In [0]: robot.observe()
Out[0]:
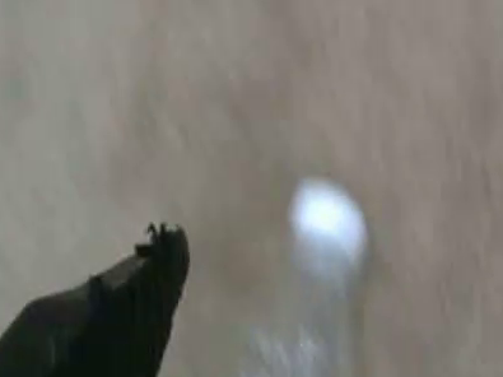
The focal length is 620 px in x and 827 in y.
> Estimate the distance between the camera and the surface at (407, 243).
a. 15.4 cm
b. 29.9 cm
b
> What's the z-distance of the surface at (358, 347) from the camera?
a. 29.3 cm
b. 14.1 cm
a
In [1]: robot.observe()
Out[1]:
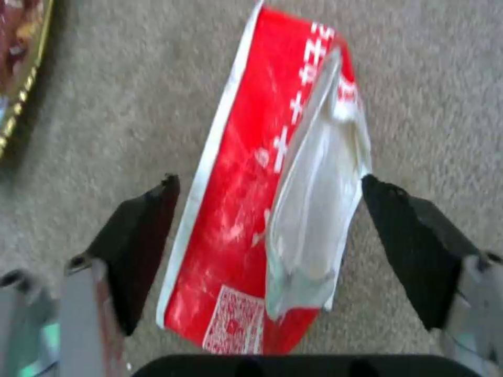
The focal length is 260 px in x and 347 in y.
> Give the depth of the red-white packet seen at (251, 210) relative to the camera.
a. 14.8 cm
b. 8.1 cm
a
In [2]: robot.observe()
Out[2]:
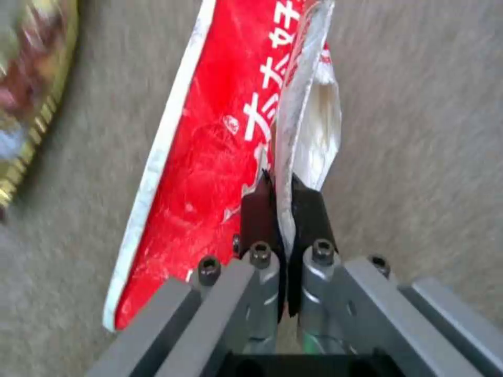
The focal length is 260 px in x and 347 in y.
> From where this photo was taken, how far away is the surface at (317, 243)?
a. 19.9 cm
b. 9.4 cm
b
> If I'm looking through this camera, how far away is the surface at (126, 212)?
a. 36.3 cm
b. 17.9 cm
b
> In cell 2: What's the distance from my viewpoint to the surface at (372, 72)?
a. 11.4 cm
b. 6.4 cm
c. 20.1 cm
c
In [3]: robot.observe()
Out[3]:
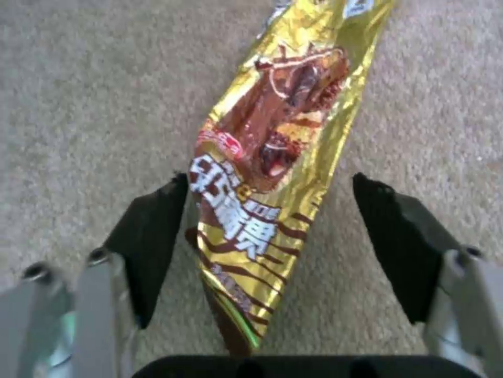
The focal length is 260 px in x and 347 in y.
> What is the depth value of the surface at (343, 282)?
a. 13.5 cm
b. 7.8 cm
a
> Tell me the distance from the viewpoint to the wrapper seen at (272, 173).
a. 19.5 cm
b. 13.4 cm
b
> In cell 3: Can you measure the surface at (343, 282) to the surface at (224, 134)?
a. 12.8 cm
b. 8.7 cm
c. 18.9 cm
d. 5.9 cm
b
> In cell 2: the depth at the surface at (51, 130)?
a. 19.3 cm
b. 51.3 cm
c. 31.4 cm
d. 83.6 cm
a
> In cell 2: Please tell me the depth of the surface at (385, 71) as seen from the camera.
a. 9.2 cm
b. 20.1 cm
b
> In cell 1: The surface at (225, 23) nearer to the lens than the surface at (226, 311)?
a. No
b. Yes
a
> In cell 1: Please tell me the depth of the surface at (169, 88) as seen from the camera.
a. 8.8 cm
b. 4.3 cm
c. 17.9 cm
c
